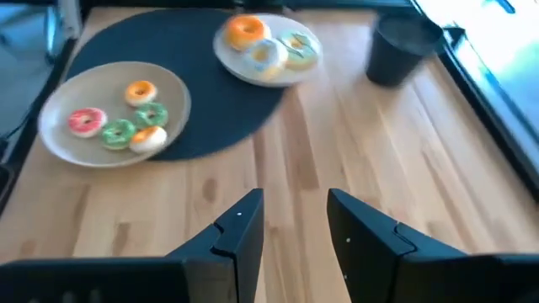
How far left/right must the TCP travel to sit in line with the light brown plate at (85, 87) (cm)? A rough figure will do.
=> left by 30 centimetres
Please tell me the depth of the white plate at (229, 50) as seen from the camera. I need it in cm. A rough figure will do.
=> 49 centimetres
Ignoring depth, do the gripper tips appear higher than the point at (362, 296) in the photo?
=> yep
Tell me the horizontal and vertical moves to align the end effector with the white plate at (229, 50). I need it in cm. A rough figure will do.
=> left by 9 centimetres, up by 5 centimetres
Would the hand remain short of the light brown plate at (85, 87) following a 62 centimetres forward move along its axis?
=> nope
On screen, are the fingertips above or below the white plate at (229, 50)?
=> below
